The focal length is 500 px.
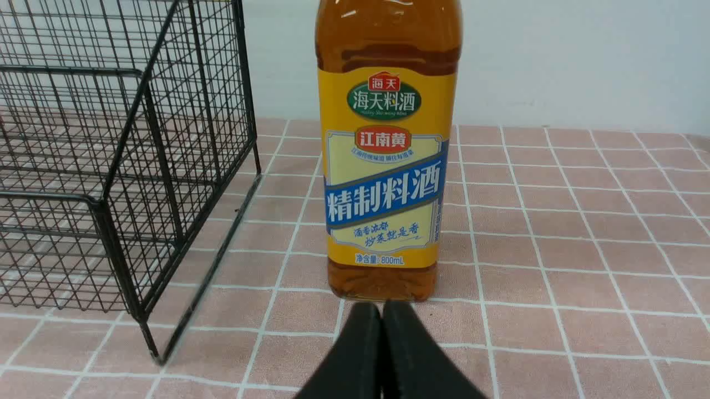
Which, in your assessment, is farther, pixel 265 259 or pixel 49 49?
pixel 49 49

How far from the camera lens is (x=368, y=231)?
30.7 cm

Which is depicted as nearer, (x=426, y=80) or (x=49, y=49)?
(x=426, y=80)

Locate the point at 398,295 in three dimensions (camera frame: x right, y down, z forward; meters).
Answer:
(0.022, 0.059, 0.343)

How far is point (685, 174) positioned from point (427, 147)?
0.373m

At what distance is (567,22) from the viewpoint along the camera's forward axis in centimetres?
50.4

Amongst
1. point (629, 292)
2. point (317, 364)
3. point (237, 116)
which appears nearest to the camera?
point (317, 364)

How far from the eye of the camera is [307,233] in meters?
0.414

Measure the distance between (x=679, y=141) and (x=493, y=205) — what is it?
0.270 metres

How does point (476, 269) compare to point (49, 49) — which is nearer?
point (476, 269)

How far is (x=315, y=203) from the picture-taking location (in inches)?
17.73

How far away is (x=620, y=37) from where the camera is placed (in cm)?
50.9

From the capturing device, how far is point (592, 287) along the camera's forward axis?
1.219 ft

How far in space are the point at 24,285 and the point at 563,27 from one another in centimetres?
52.1

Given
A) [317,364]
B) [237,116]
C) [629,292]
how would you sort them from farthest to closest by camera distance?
[237,116]
[629,292]
[317,364]

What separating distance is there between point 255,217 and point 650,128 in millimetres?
452

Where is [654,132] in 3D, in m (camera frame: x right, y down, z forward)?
(0.330, -0.087, 0.578)

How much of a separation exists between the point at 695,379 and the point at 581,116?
33.8 centimetres

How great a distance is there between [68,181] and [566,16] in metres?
0.499

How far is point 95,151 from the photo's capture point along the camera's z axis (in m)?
0.508

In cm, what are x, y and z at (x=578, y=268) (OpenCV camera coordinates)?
(16.3, 4.6, 38.9)

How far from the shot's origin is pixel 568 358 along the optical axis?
318 mm

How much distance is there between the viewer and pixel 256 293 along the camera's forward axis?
14.01 inches
